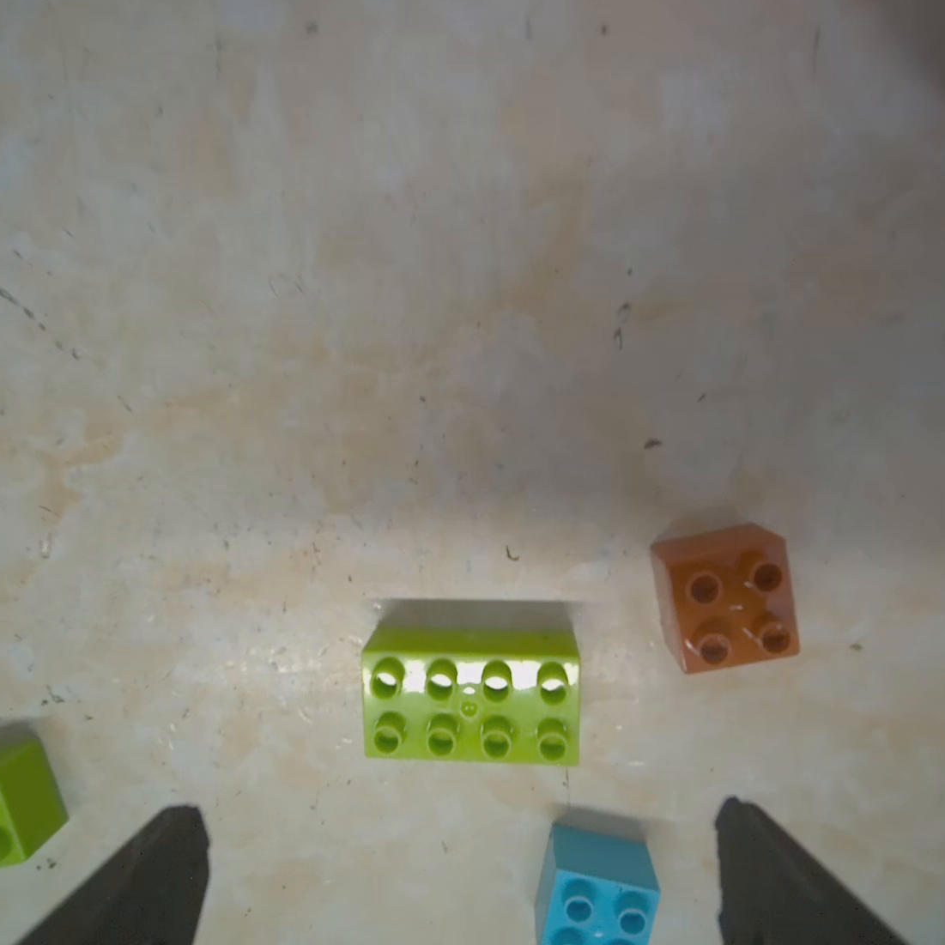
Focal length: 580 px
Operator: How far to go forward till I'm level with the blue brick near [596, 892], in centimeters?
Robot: 4.3cm
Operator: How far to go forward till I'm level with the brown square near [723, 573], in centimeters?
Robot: 6.8cm
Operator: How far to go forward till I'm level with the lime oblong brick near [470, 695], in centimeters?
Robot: 6.4cm
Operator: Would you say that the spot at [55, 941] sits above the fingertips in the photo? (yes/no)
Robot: No
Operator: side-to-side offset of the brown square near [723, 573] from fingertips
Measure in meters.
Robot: Right: 0.069m
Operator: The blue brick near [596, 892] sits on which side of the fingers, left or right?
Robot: Right
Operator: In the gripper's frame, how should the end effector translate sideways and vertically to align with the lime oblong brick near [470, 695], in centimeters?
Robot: Right: 0.1cm, down: 3.8cm
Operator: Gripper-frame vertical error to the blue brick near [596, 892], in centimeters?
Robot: Down: 9.0cm
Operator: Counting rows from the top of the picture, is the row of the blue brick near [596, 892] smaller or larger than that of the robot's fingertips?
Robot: Larger
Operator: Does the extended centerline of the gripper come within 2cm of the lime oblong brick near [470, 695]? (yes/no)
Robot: No
